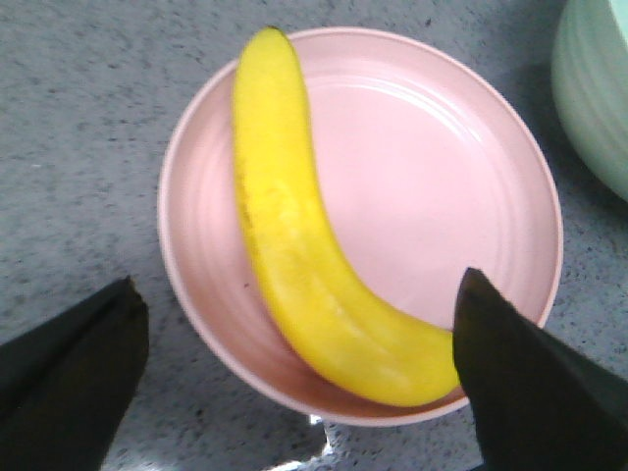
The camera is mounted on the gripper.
Q1. Distance, the surface at (320,385) to the surface at (194,339)? Round it.
A1. ~6cm

Q2. Find the distance between the surface at (351,263) and the surface at (349,433). Round it.
A2. ~8cm

Q3. what is distance of the surface at (349,159) to the camera
Round it.
A3. Approximately 26cm.

Q4. how far away is the surface at (351,263) from the camera in this shot
Round it.
A4. Looks like 24cm.

